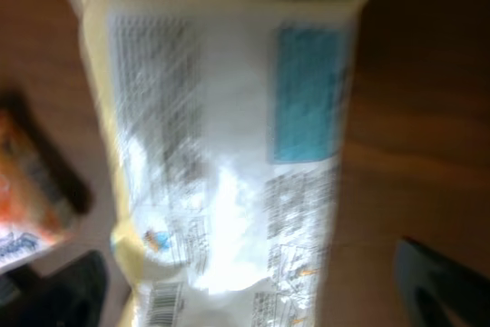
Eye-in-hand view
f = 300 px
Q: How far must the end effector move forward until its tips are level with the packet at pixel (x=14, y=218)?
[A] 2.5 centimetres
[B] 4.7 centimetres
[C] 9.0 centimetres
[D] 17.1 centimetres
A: B
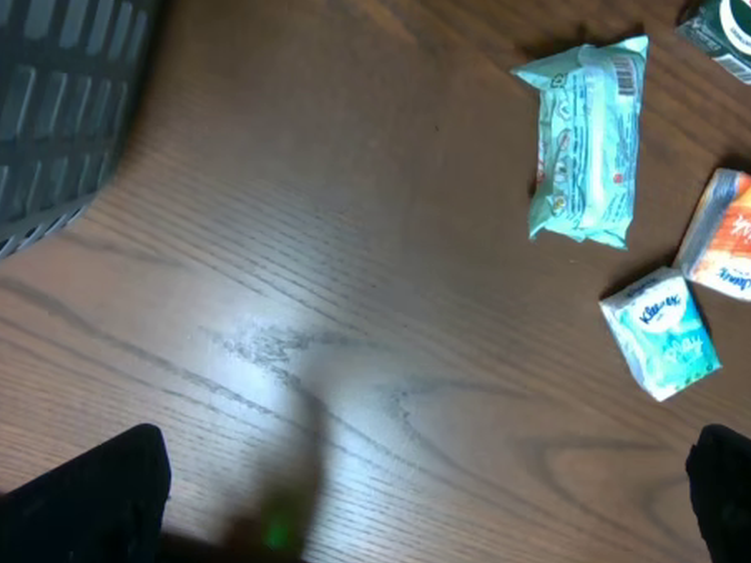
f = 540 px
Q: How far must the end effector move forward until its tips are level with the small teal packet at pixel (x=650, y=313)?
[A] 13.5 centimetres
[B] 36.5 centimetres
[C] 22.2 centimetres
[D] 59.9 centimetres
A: C
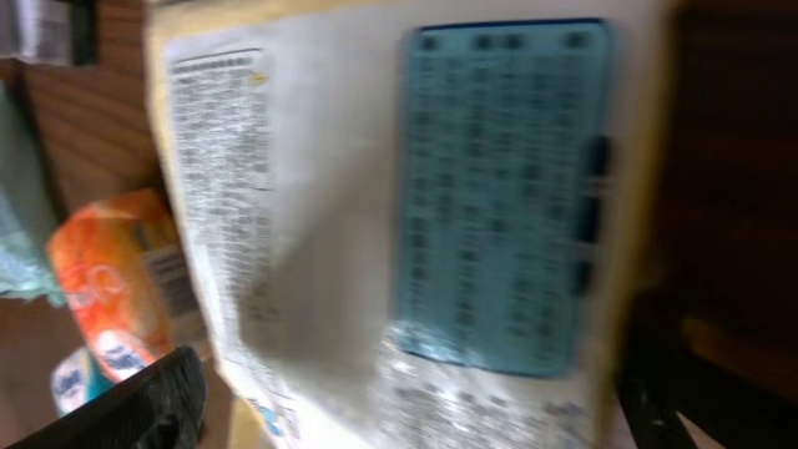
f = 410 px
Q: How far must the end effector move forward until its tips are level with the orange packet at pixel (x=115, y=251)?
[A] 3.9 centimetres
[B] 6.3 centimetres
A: B
